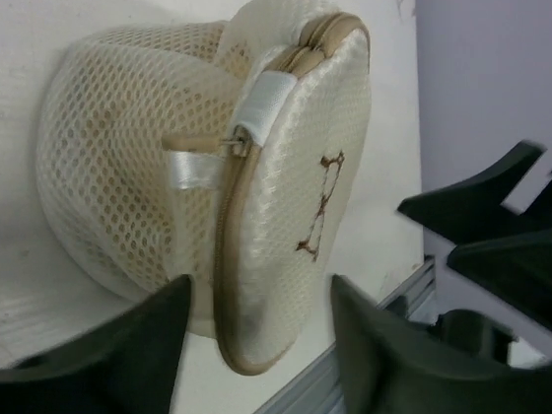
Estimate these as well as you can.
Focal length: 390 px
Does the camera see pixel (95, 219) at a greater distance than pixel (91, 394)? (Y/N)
Y
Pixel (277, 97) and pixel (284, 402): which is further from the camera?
pixel (284, 402)
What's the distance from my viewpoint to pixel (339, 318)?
approx. 4.9 in
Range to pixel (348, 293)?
approx. 4.7 in
